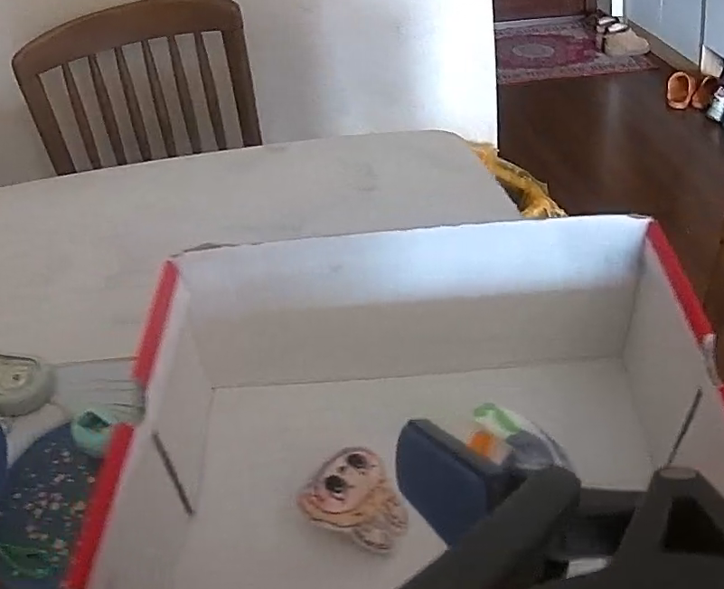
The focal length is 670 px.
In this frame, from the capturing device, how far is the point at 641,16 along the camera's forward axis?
2.615 metres

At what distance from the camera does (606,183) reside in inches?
76.67

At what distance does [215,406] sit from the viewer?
0.416m

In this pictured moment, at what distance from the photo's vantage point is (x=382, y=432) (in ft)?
1.291

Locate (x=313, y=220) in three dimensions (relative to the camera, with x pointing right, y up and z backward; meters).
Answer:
(-0.041, 0.063, -0.570)

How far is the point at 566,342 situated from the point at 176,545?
0.847 ft

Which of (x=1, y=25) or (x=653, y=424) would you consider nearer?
(x=653, y=424)

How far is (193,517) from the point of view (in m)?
0.353

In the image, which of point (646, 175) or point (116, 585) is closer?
point (116, 585)

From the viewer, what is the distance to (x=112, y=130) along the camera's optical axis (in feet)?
4.081

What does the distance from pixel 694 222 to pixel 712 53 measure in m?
0.911

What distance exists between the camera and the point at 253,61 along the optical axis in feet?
4.222

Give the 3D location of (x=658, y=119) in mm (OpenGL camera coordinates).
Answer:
(1103, 602, -2219)

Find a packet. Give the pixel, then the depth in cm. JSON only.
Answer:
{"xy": [518, 441], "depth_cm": 31.3}

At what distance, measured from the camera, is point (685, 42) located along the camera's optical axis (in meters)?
2.355

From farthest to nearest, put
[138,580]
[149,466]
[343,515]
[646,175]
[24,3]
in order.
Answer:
[646,175] → [24,3] → [343,515] → [149,466] → [138,580]

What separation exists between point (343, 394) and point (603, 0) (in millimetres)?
2997

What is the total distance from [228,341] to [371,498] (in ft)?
0.446
